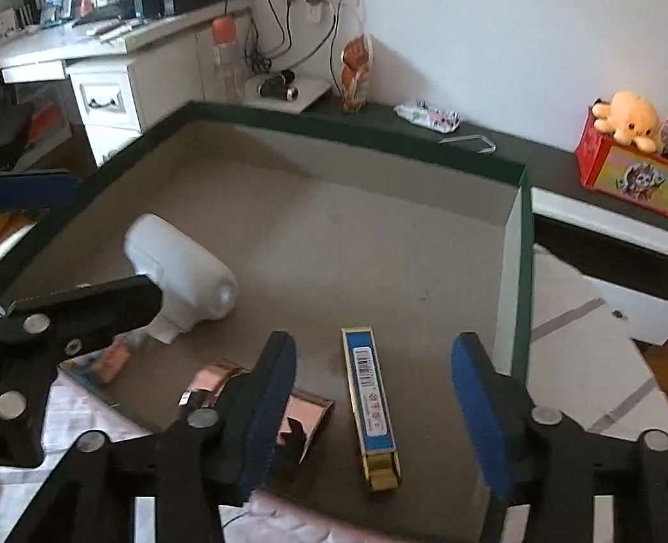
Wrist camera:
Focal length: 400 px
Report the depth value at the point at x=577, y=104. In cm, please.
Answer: 89.3
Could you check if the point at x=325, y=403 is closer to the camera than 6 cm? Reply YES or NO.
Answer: NO.
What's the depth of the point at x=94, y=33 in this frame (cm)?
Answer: 81.6
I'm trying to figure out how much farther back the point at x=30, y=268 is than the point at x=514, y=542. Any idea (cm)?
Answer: 6.3
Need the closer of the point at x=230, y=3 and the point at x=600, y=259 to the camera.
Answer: point at x=600, y=259
